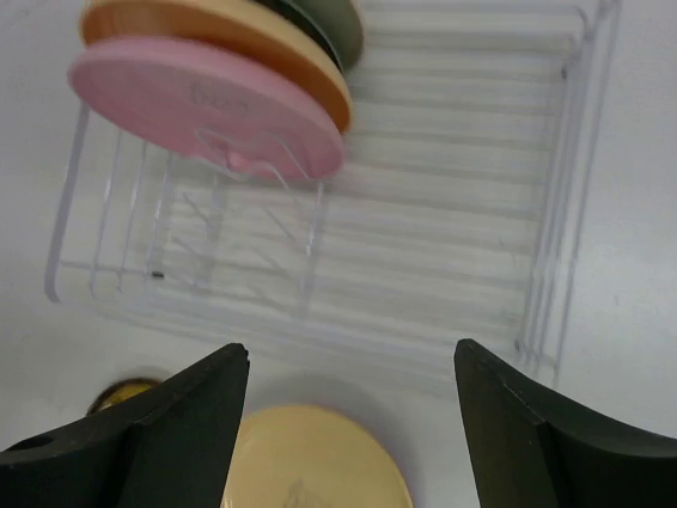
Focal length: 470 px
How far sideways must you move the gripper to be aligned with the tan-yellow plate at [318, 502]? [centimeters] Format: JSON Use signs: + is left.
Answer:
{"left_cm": 4}
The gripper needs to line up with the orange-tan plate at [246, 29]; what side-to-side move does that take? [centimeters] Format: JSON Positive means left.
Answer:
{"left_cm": 6}
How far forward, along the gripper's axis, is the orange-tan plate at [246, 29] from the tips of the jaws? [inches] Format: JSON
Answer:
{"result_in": 8}
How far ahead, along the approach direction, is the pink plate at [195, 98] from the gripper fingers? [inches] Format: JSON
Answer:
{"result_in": 9}
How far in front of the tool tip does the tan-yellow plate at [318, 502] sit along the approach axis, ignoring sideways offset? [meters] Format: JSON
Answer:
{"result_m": 0.04}
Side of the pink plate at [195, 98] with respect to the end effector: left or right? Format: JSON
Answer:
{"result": "left"}
